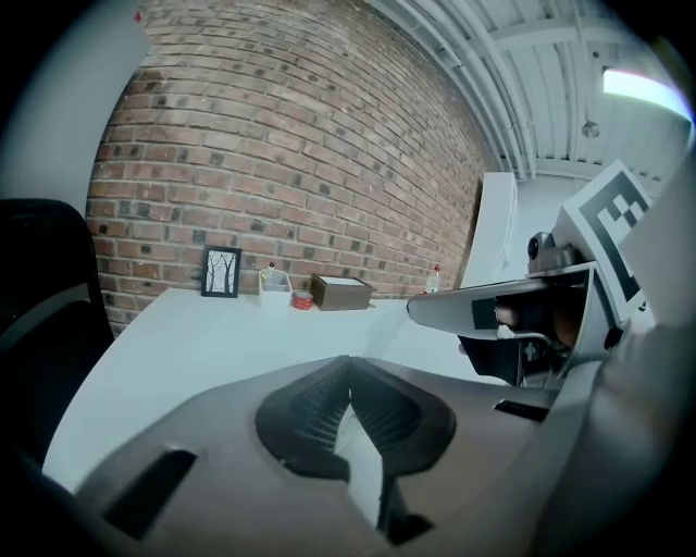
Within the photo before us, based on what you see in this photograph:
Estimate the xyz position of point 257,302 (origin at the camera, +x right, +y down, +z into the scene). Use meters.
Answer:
(-0.277, 0.082, 0.465)

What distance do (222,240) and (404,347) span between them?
616 millimetres

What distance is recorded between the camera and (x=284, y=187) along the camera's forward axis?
0.471 metres

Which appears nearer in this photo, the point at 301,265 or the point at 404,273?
the point at 301,265

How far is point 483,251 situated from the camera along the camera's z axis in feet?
3.537

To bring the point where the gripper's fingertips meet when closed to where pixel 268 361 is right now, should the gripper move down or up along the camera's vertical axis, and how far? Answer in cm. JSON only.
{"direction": "down", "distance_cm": 10.4}

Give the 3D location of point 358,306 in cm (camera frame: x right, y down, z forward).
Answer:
(4.1, 11.1, 60.1)

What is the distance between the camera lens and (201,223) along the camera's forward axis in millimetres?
377

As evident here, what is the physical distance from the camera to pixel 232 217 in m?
0.420

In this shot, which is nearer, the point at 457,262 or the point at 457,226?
the point at 457,226

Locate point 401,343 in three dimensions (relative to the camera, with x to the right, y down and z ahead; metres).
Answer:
(0.157, 0.193, 0.440)

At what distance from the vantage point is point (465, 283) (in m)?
1.176

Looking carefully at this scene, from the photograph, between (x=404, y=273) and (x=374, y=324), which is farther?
(x=404, y=273)

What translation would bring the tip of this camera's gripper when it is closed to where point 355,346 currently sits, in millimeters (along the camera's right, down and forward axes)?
(11, 118, 272)

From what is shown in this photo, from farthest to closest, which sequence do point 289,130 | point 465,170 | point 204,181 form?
point 465,170 → point 289,130 → point 204,181

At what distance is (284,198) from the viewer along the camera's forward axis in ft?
1.584

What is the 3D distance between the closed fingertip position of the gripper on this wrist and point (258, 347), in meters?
0.276

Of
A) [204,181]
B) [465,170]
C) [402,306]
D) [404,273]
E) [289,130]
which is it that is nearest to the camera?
[204,181]

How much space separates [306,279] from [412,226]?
607mm

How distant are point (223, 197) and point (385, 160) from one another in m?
0.641

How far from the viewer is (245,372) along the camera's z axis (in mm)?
224

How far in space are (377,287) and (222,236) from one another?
0.681 meters

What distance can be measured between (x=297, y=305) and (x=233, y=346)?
244mm

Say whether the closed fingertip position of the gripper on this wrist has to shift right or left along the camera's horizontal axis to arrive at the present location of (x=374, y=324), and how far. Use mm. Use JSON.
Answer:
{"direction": "right", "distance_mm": 81}

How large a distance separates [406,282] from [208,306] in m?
0.904

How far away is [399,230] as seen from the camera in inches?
30.45

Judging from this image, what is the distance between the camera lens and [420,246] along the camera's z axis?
0.892 meters
